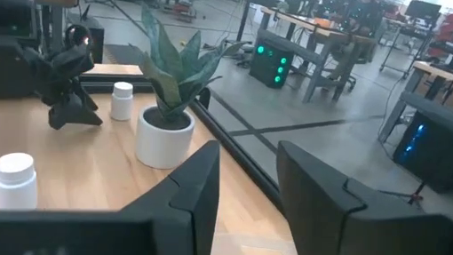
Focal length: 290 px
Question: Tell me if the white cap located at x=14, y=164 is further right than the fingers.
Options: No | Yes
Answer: No

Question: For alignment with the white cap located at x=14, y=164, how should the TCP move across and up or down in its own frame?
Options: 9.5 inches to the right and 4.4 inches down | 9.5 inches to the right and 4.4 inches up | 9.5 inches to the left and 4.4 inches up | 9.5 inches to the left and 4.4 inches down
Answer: 9.5 inches to the left and 4.4 inches down

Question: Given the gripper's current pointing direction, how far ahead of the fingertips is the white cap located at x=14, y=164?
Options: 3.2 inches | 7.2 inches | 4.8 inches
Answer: 7.2 inches

